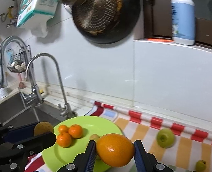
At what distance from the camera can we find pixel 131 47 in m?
0.322

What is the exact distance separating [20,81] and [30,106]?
1.816ft

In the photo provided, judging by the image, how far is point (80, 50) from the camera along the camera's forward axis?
16.85 inches

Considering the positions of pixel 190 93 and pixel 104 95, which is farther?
pixel 104 95

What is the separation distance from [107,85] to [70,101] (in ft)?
0.724

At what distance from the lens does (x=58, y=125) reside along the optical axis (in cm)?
35.1

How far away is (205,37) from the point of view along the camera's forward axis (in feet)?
0.793

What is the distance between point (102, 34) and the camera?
1.040 ft

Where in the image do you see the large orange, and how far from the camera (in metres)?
[115,150], 0.093 metres

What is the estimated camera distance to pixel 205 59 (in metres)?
0.214

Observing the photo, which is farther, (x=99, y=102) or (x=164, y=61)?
(x=99, y=102)

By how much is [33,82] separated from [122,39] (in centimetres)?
48.3

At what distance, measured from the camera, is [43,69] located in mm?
635

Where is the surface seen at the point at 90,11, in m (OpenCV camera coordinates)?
(-0.046, -0.208, 0.295)

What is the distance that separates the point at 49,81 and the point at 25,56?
20.1 cm

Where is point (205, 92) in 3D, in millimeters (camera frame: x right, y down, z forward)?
(248, 4, 235)

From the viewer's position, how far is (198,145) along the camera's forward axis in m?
0.239
